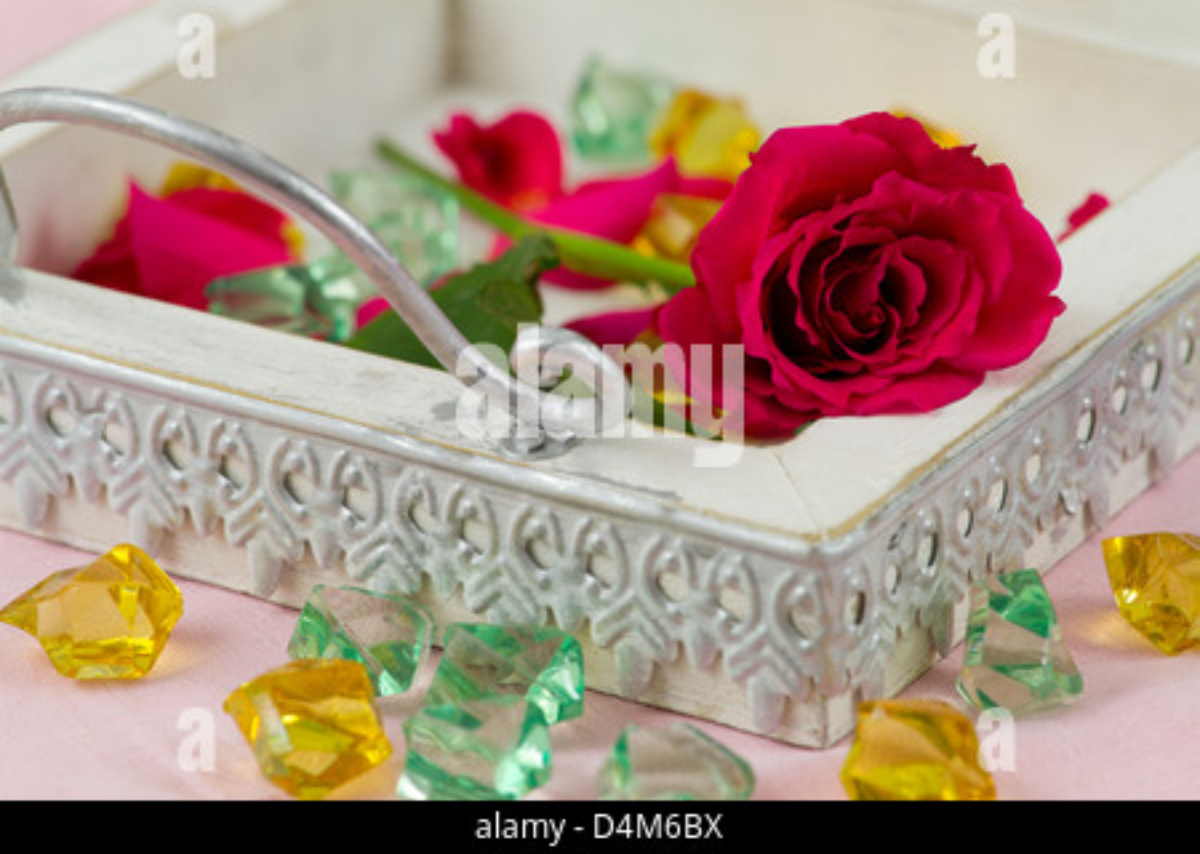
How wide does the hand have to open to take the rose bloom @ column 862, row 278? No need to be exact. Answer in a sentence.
The true width of the rose bloom @ column 862, row 278 is 67 mm.
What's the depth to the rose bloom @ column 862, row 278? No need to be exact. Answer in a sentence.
Seen from the camera, the rose bloom @ column 862, row 278 lies at a depth of 632 mm.
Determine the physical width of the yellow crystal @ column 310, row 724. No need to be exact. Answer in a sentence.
The physical width of the yellow crystal @ column 310, row 724 comes out to 23 mm.
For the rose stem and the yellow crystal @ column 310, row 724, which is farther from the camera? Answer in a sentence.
Of the rose stem and the yellow crystal @ column 310, row 724, the more remote from the camera is the rose stem.
